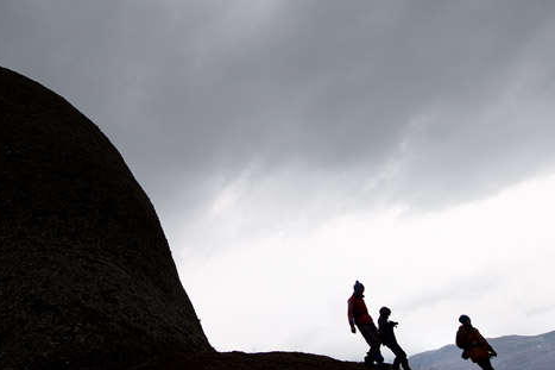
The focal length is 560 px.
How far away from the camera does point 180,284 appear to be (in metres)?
13.2

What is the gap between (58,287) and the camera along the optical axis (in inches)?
378

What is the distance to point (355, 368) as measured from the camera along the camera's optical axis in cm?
1050

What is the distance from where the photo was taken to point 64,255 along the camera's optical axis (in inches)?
409

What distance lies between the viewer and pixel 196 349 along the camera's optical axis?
1075cm

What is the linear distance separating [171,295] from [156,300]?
1.03 metres

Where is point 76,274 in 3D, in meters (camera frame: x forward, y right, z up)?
(10.08, -3.82, -1.72)

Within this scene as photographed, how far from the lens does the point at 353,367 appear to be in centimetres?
1066

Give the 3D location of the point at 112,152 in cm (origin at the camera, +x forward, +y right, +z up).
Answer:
(1544, -478, 89)

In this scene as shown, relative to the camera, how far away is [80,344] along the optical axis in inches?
353

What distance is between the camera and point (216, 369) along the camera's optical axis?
347 inches

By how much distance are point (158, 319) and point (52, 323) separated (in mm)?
2110

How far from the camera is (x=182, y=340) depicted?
10501 mm

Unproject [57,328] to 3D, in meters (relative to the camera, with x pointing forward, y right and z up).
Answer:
(9.03, -3.76, -2.48)

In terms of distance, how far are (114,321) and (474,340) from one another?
25.5 ft
